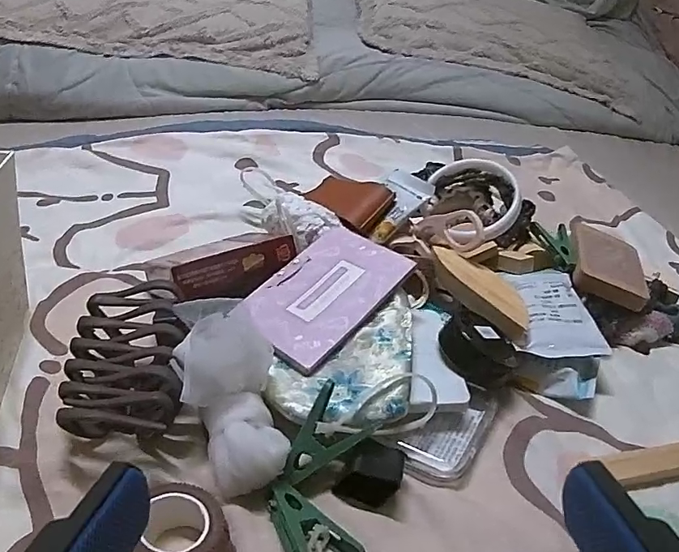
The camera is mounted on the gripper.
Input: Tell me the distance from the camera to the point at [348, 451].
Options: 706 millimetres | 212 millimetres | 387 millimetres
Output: 212 millimetres
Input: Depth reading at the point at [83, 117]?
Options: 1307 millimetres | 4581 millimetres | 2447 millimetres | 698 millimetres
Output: 698 millimetres
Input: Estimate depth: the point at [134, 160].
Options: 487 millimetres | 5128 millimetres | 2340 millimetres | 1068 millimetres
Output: 487 millimetres
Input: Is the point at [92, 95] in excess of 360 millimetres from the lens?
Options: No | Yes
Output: Yes
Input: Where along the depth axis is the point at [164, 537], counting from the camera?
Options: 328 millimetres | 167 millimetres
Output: 167 millimetres
